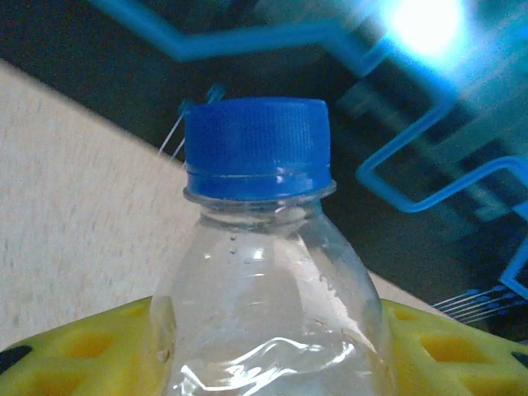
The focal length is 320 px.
Relative to the camera, what is the 3D location of the blue-capped bottle? Give three values in centimetres along the axes x right, y down, z forward. (0.1, 2.4, 7.1)
